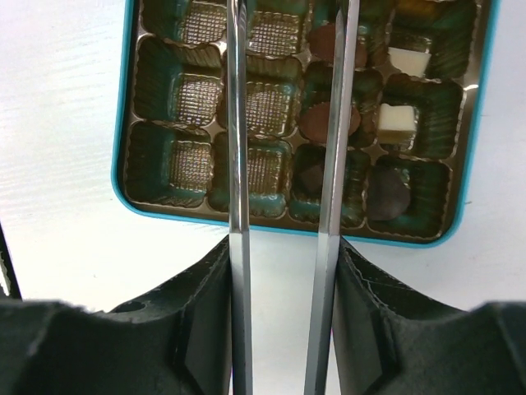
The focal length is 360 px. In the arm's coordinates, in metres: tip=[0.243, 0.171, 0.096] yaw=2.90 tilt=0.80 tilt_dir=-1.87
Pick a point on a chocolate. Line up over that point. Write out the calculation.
Chocolate: pixel (387, 191)
Going straight down, the gripper lands at: (280, 225)
Gap right in the picture ≈ 0.062 m
Gap up in the picture ≈ 0.016 m
Picture right, in the arm's axes = (cos(yaw), sin(yaw)) = (cos(2.90), sin(2.90)) = (-0.971, 0.239)
Picture up, in the arm's axes = (-sin(yaw), cos(yaw)) = (-0.239, -0.971)
Move = gap right * picture right + gap up * picture up = 0.062 * (-0.971, 0.239) + 0.016 * (-0.239, -0.971) = (-0.064, -0.001) m
New position = tip + move = (0.243, 0.171) + (-0.064, -0.001) = (0.179, 0.170) m
Distance to move = sqrt((-0.064)^2 + (-0.001)^2) = 0.064 m
Lined up before moving (within 0.02 m)? 0.064 >= 0.02, so no
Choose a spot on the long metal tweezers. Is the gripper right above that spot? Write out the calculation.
Long metal tweezers: pixel (239, 244)
Going straight down, the gripper lands at: (280, 225)
Gap right in the picture ≈ -0.016 m
Gap up in the picture ≈ 0.002 m
Picture right, in the arm's axes = (cos(yaw), sin(yaw)) = (cos(2.90), sin(2.90)) = (-0.971, 0.239)
Picture up, in the arm's axes = (-sin(yaw), cos(yaw)) = (-0.239, -0.971)
Move = gap right * picture right + gap up * picture up = -0.016 * (-0.971, 0.239) + 0.002 * (-0.239, -0.971) = (0.015, -0.006) m
New position = tip + move = (0.243, 0.171) + (0.015, -0.006) = (0.258, 0.165) m
Distance to move = sqrt(0.015^2 + (-0.006)^2) = 0.016 m
Lined up (within 0.02 m)? 0.016 < 0.02, so yes
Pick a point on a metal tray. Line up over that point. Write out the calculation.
Metal tray: pixel (169, 158)
Going straight down, the gripper lands at: (280, 225)
Gap right in the picture ≈ -0.069 m
Gap up in the picture ≈ 0.037 m
Picture right, in the arm's axes = (cos(yaw), sin(yaw)) = (cos(2.90), sin(2.90)) = (-0.971, 0.239)
Picture up, in the arm's axes = (-sin(yaw), cos(yaw)) = (-0.239, -0.971)
Move = gap right * picture right + gap up * picture up = -0.069 * (-0.971, 0.239) + 0.037 * (-0.239, -0.971) = (0.058, -0.052) m
New position = tip + move = (0.243, 0.171) + (0.058, -0.052) = (0.301, 0.119) m
Distance to move = sqrt(0.058^2 + (-0.052)^2) = 0.078 m
Lined up before moving (within 0.02 m)? 0.078 >= 0.02, so no
